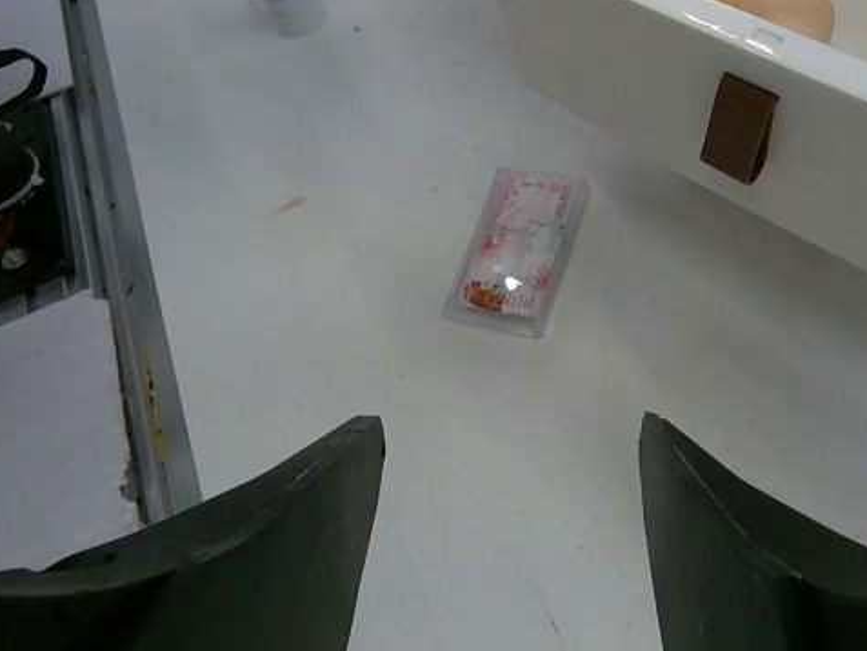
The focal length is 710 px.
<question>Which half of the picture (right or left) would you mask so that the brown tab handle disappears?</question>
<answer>right</answer>
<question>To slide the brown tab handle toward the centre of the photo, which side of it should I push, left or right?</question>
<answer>right</answer>
